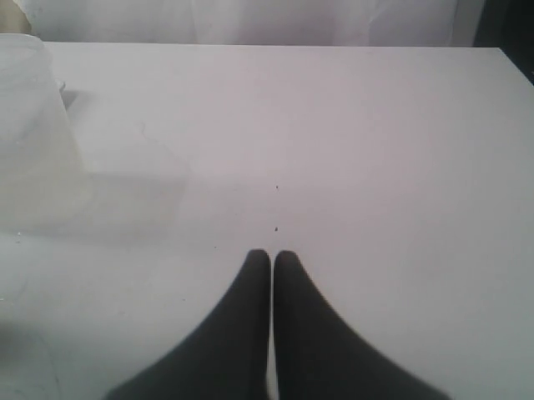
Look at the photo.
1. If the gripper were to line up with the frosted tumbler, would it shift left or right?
left
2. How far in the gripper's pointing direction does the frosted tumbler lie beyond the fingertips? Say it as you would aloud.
twenty centimetres
